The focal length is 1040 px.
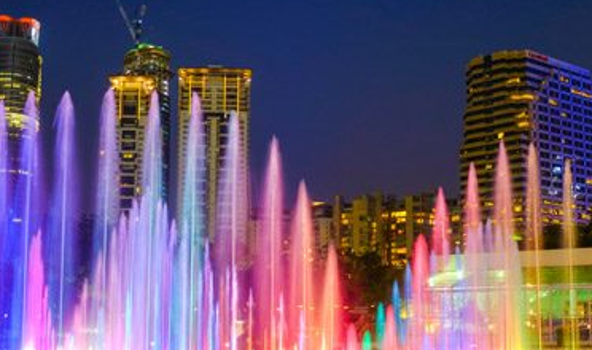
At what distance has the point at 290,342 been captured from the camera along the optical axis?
5466cm

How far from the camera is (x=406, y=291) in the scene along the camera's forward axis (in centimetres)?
6811

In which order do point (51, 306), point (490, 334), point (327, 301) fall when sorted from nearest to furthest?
1. point (327, 301)
2. point (490, 334)
3. point (51, 306)

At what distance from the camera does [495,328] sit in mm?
49899

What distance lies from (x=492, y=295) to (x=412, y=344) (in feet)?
15.8

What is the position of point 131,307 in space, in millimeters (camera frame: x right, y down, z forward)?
(-6043, 4872, 38368)

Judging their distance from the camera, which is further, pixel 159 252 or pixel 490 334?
pixel 490 334

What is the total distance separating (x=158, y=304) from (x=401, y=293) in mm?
35579

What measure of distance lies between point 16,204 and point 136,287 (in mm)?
23998

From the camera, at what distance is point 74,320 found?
178 feet

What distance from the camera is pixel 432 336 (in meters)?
53.9

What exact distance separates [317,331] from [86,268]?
16465 mm

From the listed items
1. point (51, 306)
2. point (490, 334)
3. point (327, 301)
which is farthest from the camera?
point (51, 306)

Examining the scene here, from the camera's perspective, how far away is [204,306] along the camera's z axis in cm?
5148

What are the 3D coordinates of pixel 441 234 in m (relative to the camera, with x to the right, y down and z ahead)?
(7.93, 3.25, 56.82)

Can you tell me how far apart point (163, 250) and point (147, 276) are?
1.15 metres

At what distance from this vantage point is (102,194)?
49829mm

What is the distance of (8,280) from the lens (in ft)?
166

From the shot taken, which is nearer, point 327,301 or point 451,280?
point 327,301

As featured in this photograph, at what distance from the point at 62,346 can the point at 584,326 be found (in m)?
24.6

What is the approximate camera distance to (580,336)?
4977 cm

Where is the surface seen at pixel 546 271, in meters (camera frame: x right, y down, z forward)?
(12.65, 4.86, 52.66)

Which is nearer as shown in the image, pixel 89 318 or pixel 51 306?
pixel 89 318
